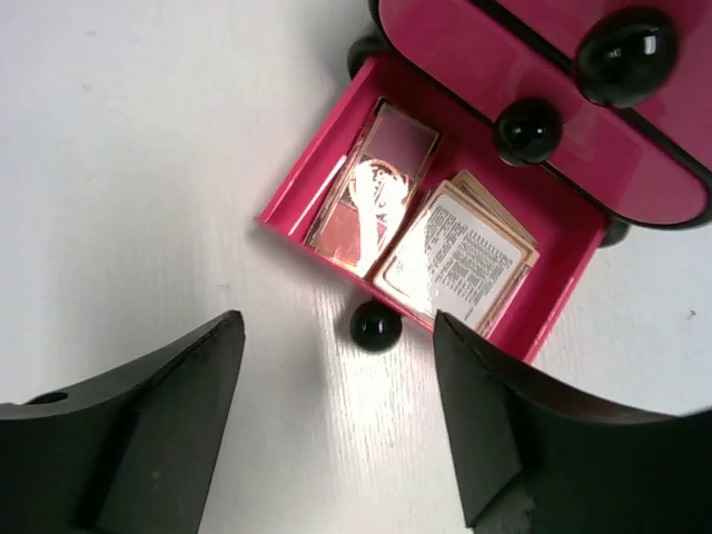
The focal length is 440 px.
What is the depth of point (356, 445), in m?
0.260
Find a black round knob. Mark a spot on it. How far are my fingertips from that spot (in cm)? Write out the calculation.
Where the fingertips would meet: pixel (337, 322), depth ~ 14.9 cm
Black round knob: pixel (626, 55), depth ~ 13.2 cm
Ahead = object depth - fingertip depth = 13.2 - 14.9 = -1.7 cm
Right of the fingertips ~ 8.9 cm
Down from the fingertips ~ -8.4 cm
Distance = sqrt(ahead**2 + right**2 + down**2) = sqrt((-1.7)**2 + 8.9**2 + (-8.4)**2) = 12.4 cm
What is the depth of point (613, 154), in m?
0.195
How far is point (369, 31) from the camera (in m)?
0.289
